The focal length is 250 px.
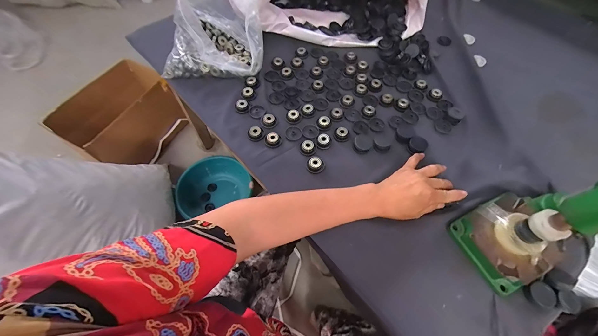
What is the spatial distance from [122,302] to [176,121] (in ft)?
3.10

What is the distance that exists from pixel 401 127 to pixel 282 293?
0.61m

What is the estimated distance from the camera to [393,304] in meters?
0.39

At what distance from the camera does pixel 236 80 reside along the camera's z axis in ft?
1.85

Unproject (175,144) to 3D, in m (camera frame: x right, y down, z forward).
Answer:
(-0.508, -0.097, 1.041)

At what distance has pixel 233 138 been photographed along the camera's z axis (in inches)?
19.56

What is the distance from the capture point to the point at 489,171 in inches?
18.52

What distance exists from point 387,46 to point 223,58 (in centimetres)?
39.3

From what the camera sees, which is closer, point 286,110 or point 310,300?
point 286,110

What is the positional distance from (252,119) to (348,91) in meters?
0.22

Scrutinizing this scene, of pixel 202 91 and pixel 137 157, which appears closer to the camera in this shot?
pixel 202 91

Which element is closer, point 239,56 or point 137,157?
point 239,56

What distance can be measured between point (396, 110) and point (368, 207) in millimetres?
257

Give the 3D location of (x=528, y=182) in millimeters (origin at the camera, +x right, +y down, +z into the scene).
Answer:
(408, 26, 450)

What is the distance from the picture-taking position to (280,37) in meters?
0.63

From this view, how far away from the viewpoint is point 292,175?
0.47 metres

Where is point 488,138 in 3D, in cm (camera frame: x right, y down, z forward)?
(37.6, -5.8, 50.4)

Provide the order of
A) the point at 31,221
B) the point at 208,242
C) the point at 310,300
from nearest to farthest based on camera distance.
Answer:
the point at 208,242 < the point at 31,221 < the point at 310,300

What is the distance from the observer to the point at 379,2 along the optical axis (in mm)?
677

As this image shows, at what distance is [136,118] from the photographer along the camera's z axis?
2.892ft

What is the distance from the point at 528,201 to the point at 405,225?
20.5cm

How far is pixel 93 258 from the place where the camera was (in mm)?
205

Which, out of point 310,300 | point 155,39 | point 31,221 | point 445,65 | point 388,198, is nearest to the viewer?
point 388,198
